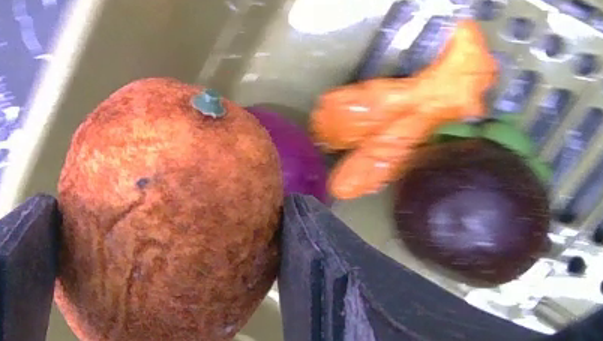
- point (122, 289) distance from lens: 12 centimetres.
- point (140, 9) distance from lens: 21 centimetres.
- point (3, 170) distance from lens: 40 centimetres.
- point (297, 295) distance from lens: 12 centimetres.
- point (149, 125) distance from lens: 12 centimetres.
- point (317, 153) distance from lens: 31 centimetres.
